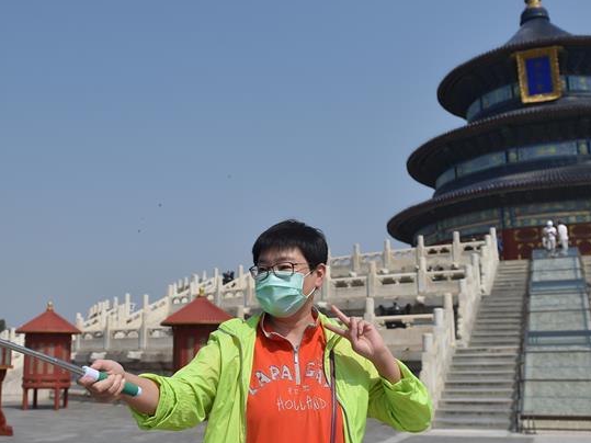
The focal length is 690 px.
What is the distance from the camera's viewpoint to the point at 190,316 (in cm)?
1609

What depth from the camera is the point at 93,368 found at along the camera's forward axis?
217cm

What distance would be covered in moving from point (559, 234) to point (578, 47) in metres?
14.2

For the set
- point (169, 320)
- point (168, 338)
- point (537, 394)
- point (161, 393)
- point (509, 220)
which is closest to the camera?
point (161, 393)

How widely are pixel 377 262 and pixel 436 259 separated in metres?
2.45

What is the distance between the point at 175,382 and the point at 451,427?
36.2 ft

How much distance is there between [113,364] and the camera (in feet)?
6.99

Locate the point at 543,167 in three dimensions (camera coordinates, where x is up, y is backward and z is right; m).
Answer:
(2.63, -33.81, 12.03)

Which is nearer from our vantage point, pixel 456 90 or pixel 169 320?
pixel 169 320

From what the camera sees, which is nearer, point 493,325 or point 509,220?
point 493,325

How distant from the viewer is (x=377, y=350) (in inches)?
97.9

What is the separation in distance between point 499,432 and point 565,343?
3.67 metres

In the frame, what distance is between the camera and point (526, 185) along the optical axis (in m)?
30.9

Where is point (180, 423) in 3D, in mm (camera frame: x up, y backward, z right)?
(-699, -2374, -398)

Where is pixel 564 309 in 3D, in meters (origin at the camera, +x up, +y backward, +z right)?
(-2.06, -16.21, 6.25)

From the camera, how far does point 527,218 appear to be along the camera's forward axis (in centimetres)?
3206

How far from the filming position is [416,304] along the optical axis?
19.1 meters

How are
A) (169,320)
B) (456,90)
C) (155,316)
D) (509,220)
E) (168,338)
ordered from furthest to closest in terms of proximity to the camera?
(456,90) → (509,220) → (155,316) → (168,338) → (169,320)

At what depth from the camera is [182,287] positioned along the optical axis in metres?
30.2

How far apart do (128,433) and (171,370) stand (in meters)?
5.59

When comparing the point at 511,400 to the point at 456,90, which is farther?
the point at 456,90

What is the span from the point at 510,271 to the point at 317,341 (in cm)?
2058

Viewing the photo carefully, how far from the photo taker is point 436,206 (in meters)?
34.3
